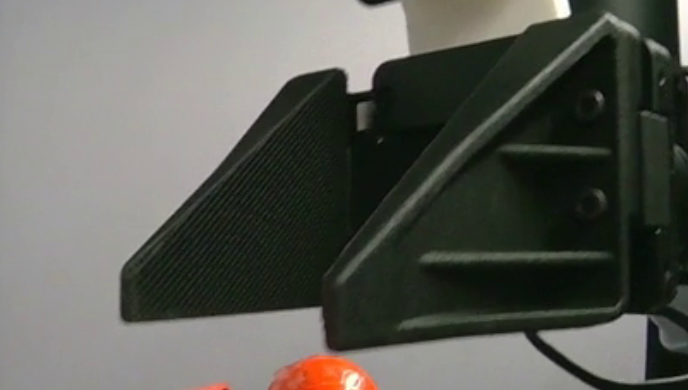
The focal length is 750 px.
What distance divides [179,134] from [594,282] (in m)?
0.720

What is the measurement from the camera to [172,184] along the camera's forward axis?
842 mm

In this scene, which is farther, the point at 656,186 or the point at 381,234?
the point at 656,186

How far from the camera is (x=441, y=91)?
0.200m

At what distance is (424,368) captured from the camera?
2.500 ft

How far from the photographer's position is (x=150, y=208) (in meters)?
0.847

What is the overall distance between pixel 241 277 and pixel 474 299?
5.2 cm

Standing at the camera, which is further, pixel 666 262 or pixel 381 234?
pixel 666 262

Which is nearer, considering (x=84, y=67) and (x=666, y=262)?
(x=666, y=262)

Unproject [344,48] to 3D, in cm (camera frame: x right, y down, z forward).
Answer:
(-0.1, -15.6, 80.4)

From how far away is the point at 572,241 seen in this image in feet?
0.566

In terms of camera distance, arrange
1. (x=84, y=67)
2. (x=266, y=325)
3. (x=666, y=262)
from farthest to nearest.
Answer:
1. (x=84, y=67)
2. (x=266, y=325)
3. (x=666, y=262)

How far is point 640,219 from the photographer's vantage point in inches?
6.94

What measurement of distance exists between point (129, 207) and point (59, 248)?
0.343 ft

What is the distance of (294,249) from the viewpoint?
18.2 cm

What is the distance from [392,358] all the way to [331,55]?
1.068ft

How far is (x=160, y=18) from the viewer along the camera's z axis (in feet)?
2.830

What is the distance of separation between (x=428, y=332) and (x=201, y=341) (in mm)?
700

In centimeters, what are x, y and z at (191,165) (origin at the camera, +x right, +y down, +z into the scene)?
(-17.3, -3.3, 83.8)

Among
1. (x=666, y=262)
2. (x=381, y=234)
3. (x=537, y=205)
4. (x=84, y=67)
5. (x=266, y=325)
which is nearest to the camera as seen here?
(x=381, y=234)

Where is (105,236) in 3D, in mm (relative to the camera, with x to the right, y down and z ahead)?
(-278, 48, 857)

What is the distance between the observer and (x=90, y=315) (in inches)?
33.62

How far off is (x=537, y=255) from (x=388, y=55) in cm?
64.4
